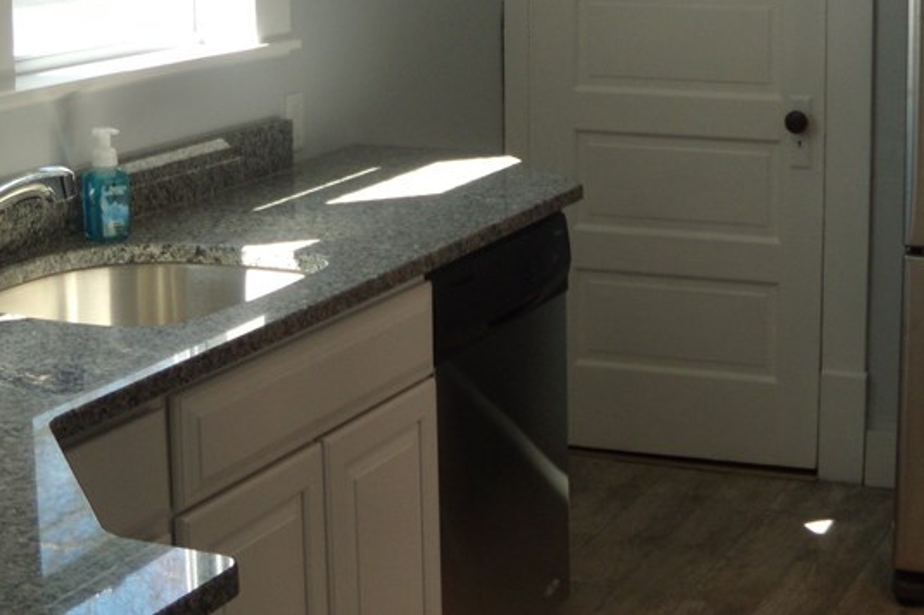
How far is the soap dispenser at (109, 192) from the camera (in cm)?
313.5
